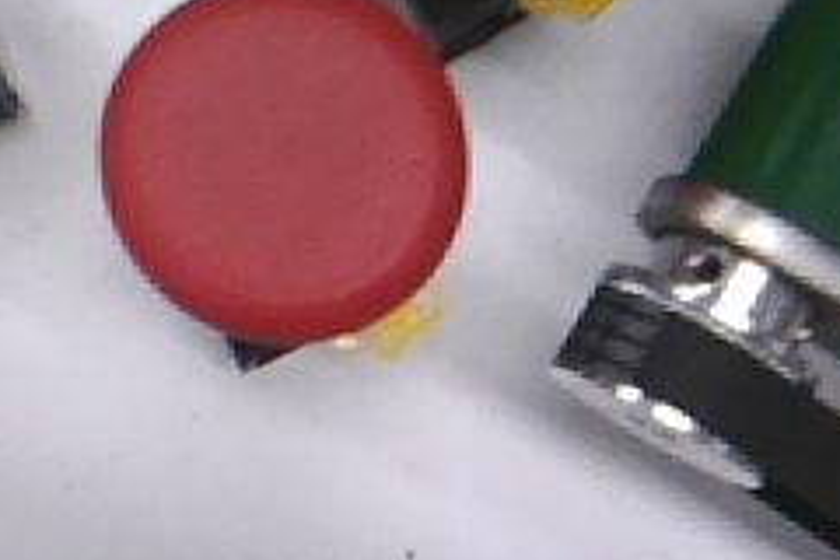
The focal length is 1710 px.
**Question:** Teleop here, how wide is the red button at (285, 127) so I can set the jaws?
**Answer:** My estimate is 37 millimetres.

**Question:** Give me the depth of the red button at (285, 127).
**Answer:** 175 millimetres, roughly.

